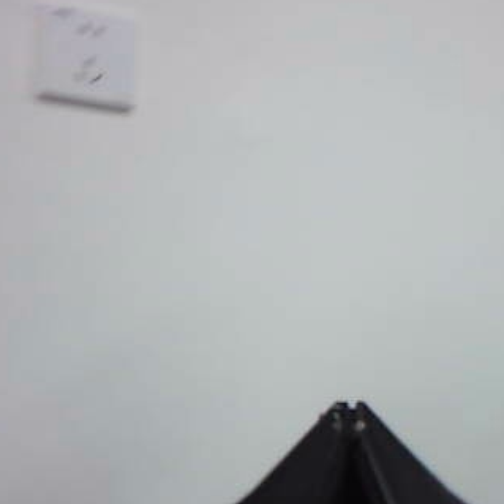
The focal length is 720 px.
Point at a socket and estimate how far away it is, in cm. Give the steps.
Location: (86, 56)
Opposite edges: (81, 106), (88, 1)
Size in the image = sqrt((88 - 81)^2 + (106 - 1)^2) = 105 px
True size ≈ 10.0 cm
Depth = focal length * true size / size in the image = 720 * 10.0 / 105 = 68.6 cm
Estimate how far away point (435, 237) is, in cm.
88.4
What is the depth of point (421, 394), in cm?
91.3
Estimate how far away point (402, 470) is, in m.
0.102
